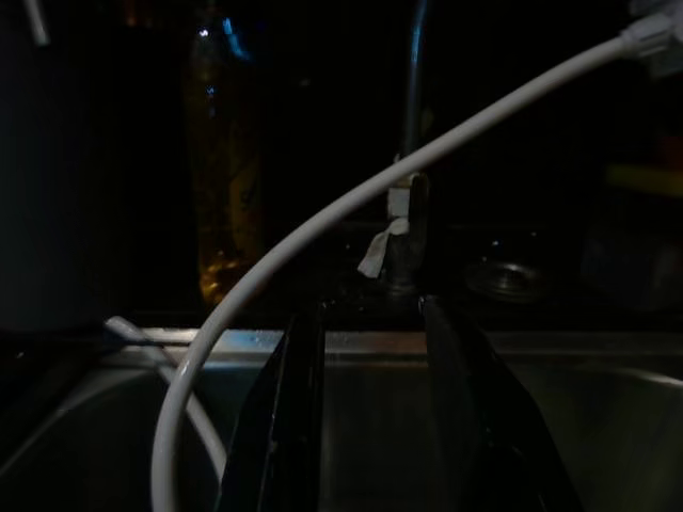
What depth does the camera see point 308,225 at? 26.9 cm
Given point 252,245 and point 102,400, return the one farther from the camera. point 252,245
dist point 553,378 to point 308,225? 22.6 cm
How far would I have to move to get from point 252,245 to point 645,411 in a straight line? 34.0 cm
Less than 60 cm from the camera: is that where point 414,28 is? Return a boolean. true
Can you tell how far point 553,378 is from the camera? 32.9 cm
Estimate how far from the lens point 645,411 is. 31.4 cm
